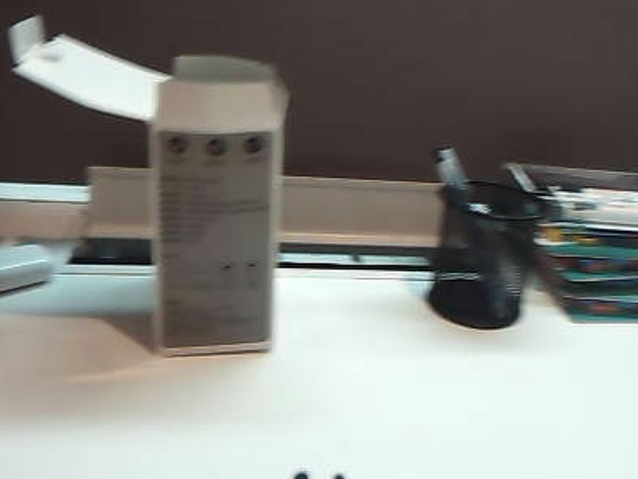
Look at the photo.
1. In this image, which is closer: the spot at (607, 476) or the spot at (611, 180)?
The spot at (607, 476).
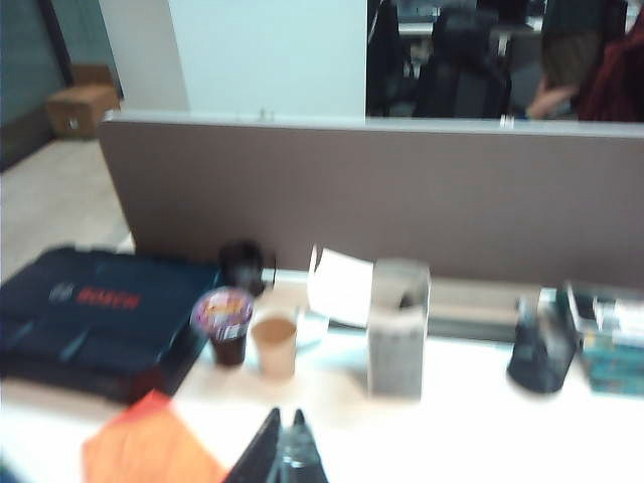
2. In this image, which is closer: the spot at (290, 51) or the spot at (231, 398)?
The spot at (231, 398).
